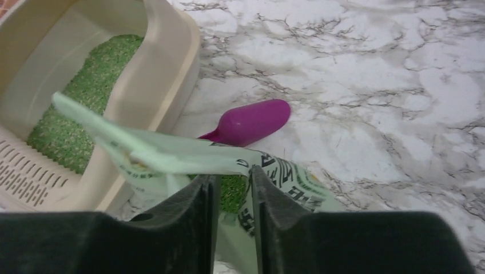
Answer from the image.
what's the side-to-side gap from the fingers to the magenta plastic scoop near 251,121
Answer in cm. Right: 1.7 cm
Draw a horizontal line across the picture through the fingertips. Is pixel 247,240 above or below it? Below
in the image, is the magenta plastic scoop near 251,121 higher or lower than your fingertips Higher
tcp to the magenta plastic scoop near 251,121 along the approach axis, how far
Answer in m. 0.174 m
